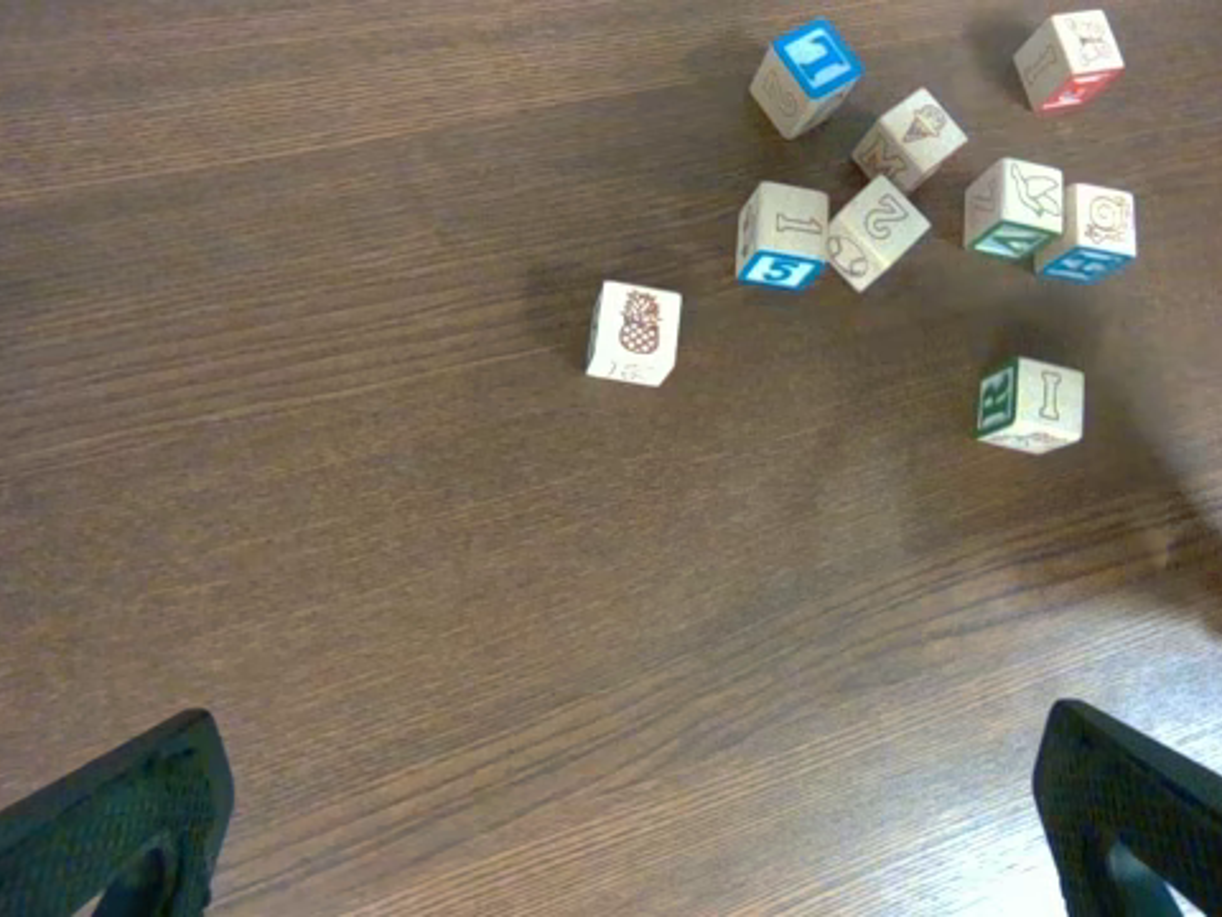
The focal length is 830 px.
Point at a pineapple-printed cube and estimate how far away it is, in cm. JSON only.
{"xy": [640, 309], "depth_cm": 31.3}
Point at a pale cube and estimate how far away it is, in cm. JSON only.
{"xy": [1029, 406], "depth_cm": 33.6}
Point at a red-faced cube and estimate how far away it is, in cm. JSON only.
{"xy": [1070, 59], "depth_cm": 37.6}
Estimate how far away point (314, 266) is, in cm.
32.6
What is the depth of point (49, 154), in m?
0.32
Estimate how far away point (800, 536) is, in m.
0.34
